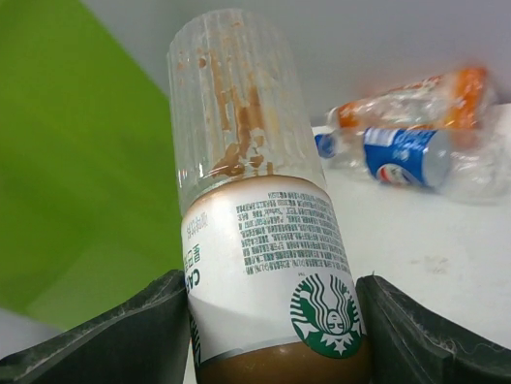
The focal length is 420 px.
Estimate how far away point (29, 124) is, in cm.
32.3
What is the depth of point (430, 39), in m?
0.442
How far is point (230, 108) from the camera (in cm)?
13.5
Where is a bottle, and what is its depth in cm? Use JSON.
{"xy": [280, 344], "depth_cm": 10.2}
